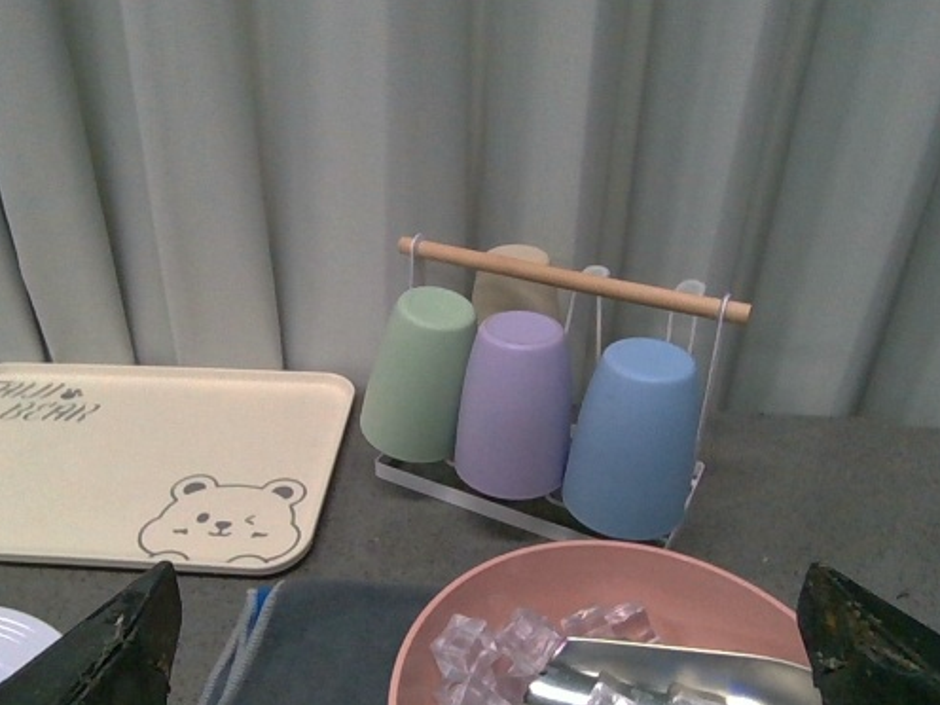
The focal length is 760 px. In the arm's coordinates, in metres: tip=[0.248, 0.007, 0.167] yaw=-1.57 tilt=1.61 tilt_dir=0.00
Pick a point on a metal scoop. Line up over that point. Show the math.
Metal scoop: pixel (700, 669)
Spot straight below the gripper: below the image
Error right in the image ≈ 0.109 m
Error up in the image ≈ 0.155 m
Image right, in the arm's axes = (cos(yaw), sin(yaw)) = (cos(-1.57), sin(-1.57)) = (0.001, -1.000)
Image up, in the arm's axes = (-sin(yaw), cos(yaw)) = (1.000, 0.001)
Move = error right · image right + error up · image up = 0.109 · (0.001, -1.000) + 0.155 · (1.000, 0.001) = (0.155, -0.109) m
New position = tip + move = (0.248, 0.007) + (0.155, -0.109) = (0.403, -0.102) m
Distance to move = √(0.155² + (-0.109)²) = 0.189 m
Lined up before the move (within 0.02 m)? 0.189 ≥ 0.02, so no
